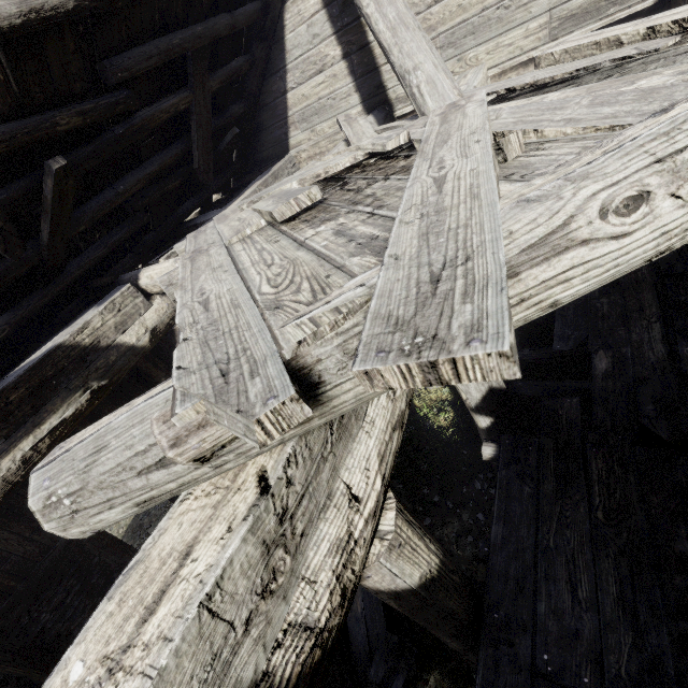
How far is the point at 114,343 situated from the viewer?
450 centimetres

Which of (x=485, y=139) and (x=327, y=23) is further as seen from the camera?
(x=327, y=23)

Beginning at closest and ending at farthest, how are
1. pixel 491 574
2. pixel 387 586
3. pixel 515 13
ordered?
1. pixel 387 586
2. pixel 491 574
3. pixel 515 13

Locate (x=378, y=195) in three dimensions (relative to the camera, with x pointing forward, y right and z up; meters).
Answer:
(2.11, 0.21, 0.91)

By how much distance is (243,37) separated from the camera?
5957 mm

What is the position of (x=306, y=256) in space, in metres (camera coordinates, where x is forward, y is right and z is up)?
(1.75, -0.19, 0.45)

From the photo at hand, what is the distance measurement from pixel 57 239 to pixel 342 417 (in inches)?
183

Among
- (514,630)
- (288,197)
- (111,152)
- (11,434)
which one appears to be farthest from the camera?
(111,152)

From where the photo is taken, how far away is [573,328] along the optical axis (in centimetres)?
486

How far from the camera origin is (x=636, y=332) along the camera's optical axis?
4465 mm

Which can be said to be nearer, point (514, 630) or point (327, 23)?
point (514, 630)

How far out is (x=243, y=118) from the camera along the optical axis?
285 inches

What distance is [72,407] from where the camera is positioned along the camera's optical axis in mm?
4023

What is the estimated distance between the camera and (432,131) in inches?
83.6

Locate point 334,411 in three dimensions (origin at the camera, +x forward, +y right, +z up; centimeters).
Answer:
(122, -3, -24)

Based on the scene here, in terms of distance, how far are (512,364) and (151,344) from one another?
5176mm

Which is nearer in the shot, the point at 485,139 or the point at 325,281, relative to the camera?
the point at 325,281

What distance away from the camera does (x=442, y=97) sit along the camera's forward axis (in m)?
3.34

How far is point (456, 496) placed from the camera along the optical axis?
19.8 feet

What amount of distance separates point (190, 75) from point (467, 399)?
609 centimetres

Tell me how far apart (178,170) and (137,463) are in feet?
21.1

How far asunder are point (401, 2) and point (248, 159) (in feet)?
17.9

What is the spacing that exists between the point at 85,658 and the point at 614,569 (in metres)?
3.65
